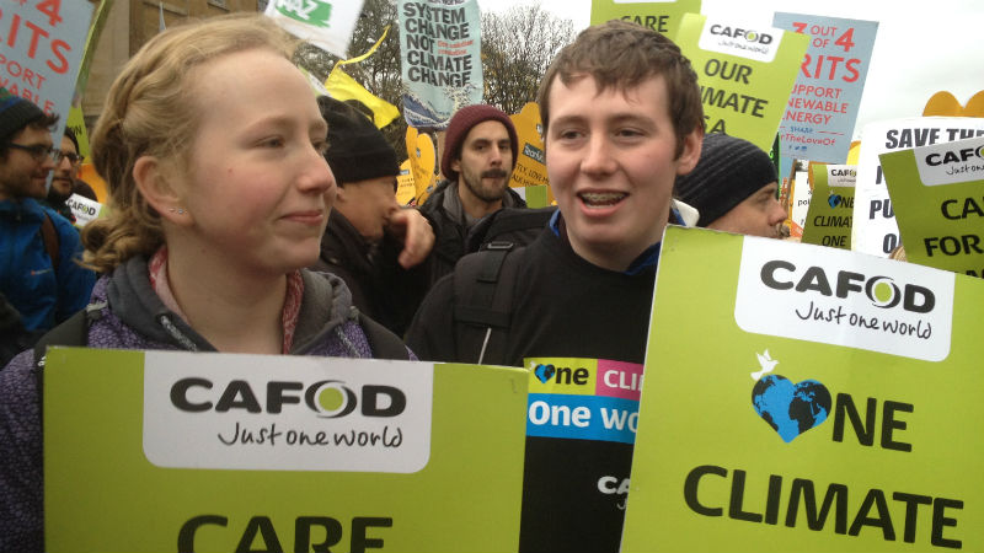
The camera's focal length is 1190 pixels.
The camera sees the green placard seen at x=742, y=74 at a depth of 3.96 m.
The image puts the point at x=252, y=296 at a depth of 1.94 m.
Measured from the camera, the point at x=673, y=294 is 1.91 m away.
